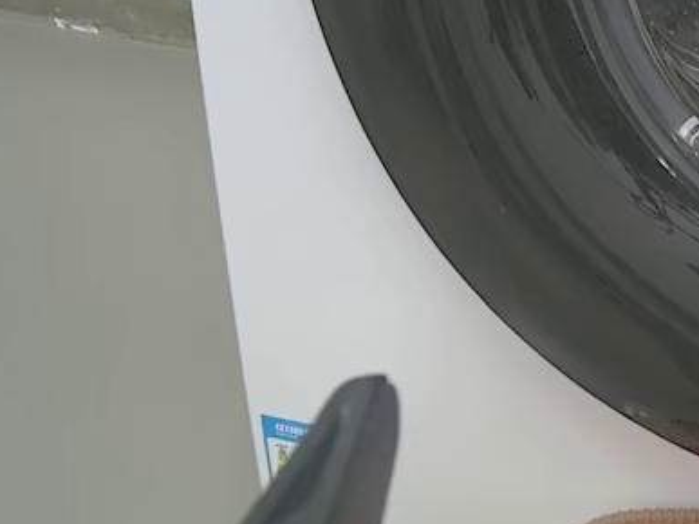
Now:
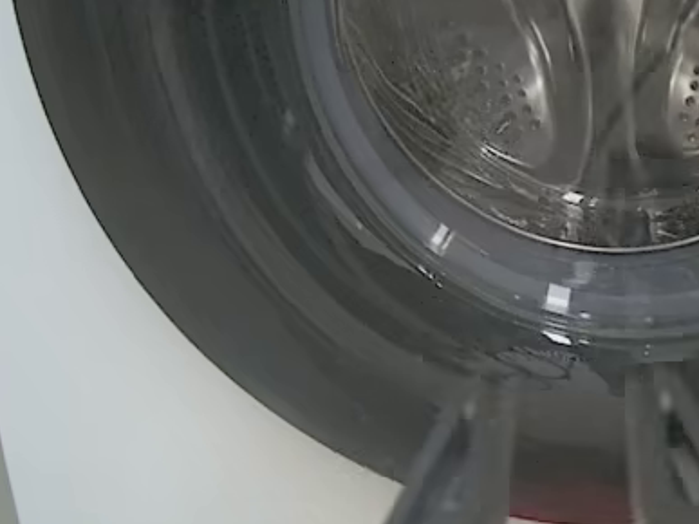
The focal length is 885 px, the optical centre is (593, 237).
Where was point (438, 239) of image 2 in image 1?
[687, 134]
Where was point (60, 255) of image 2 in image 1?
[305, 139]
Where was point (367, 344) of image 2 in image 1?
[613, 246]
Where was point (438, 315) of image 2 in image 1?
[687, 219]
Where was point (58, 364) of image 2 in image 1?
[296, 251]
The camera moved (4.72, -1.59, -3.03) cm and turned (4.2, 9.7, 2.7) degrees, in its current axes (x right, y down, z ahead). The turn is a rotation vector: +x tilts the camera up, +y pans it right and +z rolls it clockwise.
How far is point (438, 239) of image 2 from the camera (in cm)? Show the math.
In image 1: (687, 134)
Lens distortion: small
With the camera's turn undone = (687, 134) rotated by (-4.2, -9.7, -2.7) degrees = (533, 199)
Shift in x = 533 - 438 = 95 px
Pixels from centre = 533 - 593 = -60 px
Depth = (focal length × move right - pixels from centre × move ahead) / shift = (885 × 4.72 - (-60) × (-3.03)) / 95 = (4177.2 - 181.8) / 95 = 3995.4 / 95 = 42.1 cm
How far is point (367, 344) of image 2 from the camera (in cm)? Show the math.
In image 1: (613, 246)
Lens distortion: small
With the camera's turn undone = (613, 246) rotated by (-4.2, -9.7, -2.7) degrees = (464, 314)
Shift in x = 464 - 367 = 97 px
Pixels from centre = 464 - 593 = -129 px
Depth = (focal length × move right - pixels from centre × move ahead) / shift = (885 × 4.72 - (-129) × (-3.03)) / 97 = (4177.2 - 390.87) / 97 = 3786.33 / 97 = 39.0 cm
